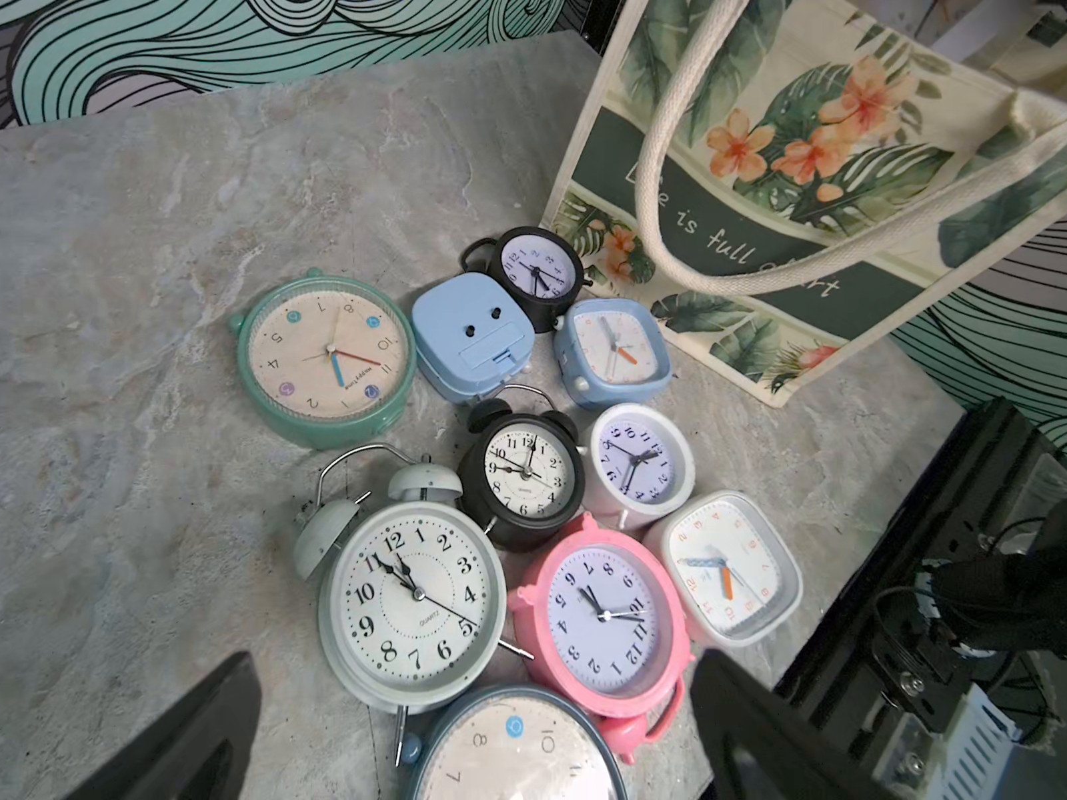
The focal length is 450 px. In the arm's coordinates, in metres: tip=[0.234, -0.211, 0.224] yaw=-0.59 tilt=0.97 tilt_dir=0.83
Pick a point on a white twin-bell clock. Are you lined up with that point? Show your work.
White twin-bell clock: at (412, 602)
Spot straight below the gripper: (409, 663)
Gap right in the picture ≈ -0.001 m
Gap up in the picture ≈ 0.028 m
Picture right, in the arm's axes = (cos(yaw), sin(yaw)) = (cos(-0.59), sin(-0.59)) = (0.831, -0.556)
Picture up, in the arm's axes = (-sin(yaw), cos(yaw)) = (0.556, 0.831)
Move = gap right · picture right + gap up · picture up = -0.001 · (0.831, -0.556) + 0.028 · (0.556, 0.831) = (0.015, 0.024) m
Goal = tip + move = (0.234, -0.211) + (0.015, 0.024) = (0.249, -0.187) m
Distance to move = √(0.015² + 0.024²) = 0.028 m
Lined up (within 0.02 m)? 0.028 ≥ 0.02, so no
